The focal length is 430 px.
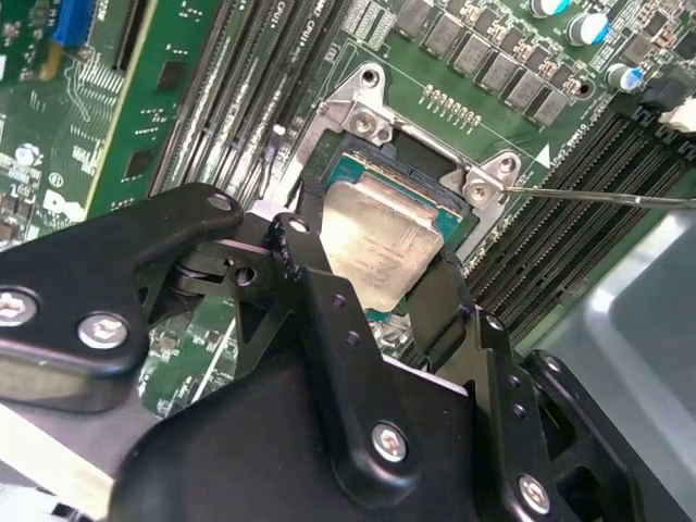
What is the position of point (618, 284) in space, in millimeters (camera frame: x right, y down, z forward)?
(107, 10, 167)

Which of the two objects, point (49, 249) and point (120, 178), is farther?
point (120, 178)

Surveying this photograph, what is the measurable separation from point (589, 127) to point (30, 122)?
0.627 feet

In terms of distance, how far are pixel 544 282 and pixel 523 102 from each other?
7.3 cm

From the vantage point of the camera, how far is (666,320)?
0.144m

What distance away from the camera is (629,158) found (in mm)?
146

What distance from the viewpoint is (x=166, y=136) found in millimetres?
142

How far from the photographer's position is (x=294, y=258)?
0.318ft

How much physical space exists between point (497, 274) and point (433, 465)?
113 millimetres

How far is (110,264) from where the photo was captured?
0.232ft

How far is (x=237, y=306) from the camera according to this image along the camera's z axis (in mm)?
108

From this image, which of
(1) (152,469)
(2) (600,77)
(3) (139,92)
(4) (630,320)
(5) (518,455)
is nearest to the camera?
(1) (152,469)

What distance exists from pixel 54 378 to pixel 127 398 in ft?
0.034

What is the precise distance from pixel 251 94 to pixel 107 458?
0.117 m

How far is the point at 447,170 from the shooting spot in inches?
5.93

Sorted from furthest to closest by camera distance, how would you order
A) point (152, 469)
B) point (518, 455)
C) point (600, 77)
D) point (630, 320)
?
point (630, 320) > point (600, 77) > point (518, 455) > point (152, 469)

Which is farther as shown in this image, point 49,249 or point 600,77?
point 600,77

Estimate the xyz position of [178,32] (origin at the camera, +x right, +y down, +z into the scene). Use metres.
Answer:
(-0.045, -0.061, 0.115)

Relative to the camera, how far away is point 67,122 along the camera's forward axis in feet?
0.483

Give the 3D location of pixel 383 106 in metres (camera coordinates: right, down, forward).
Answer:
(0.012, -0.050, 0.142)

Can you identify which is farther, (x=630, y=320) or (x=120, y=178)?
(x=630, y=320)

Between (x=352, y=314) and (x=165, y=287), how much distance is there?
0.043 m

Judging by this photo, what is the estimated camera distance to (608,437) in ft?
0.309
